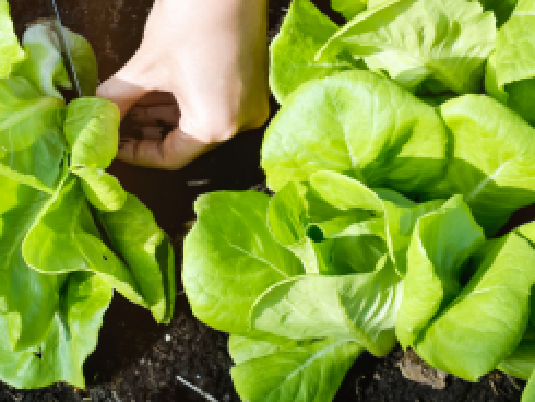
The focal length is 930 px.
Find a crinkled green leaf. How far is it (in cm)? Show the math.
Location: (357, 134)
Endpoints: (267, 129), (446, 138)
Size in pixels = √((446 − 267)² + (138 − 129)²) = 179 px
True size ≈ 8.6 cm
Distance from the camera = focal length × true size / size in pixels = 930 × 8.6 / 179 = 44.7 cm
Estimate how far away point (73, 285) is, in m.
0.530
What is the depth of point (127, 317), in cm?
56.9
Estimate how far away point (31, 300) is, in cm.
50.0
